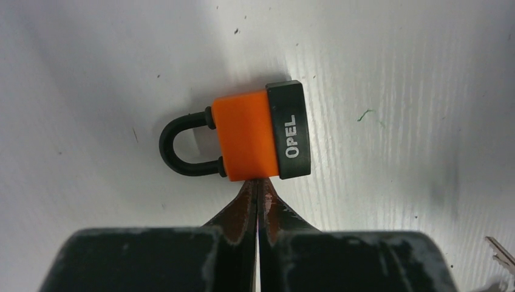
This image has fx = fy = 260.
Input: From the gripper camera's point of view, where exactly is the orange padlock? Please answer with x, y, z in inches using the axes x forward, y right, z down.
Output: (4.6, -0.1, -0.5)
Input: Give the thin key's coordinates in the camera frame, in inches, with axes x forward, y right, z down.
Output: (8.0, 7.3, 3.4)
